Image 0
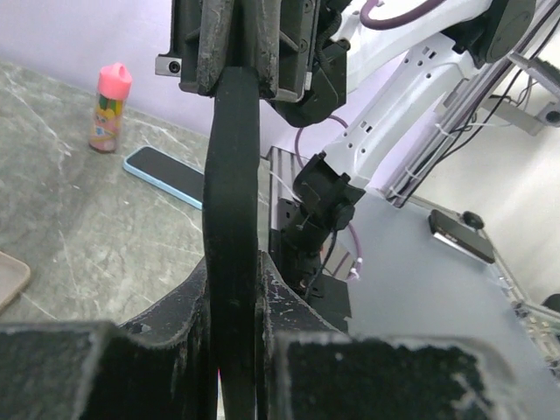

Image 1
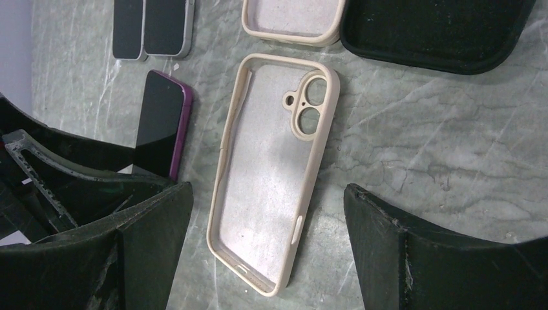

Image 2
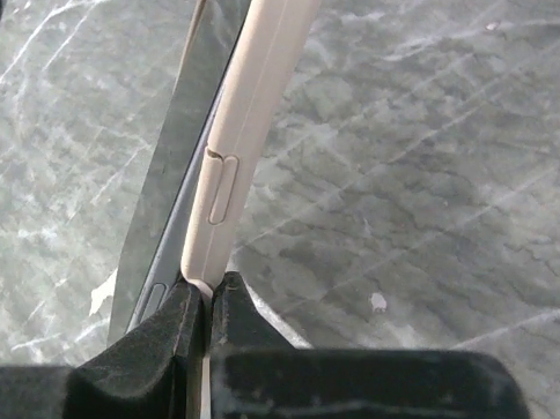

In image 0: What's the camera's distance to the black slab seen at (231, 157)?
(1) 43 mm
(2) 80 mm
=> 2
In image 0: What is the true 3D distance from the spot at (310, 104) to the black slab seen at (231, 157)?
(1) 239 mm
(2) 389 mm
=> 1
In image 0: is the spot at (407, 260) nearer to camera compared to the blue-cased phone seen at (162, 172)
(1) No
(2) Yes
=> 1
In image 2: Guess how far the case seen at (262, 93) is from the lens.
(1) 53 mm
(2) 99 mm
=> 2
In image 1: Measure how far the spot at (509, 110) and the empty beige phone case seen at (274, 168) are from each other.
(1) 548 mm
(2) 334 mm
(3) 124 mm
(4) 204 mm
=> 3
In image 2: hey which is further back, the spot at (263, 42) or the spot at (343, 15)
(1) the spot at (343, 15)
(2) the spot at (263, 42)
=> 1
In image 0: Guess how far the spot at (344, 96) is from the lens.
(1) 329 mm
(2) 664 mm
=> 1
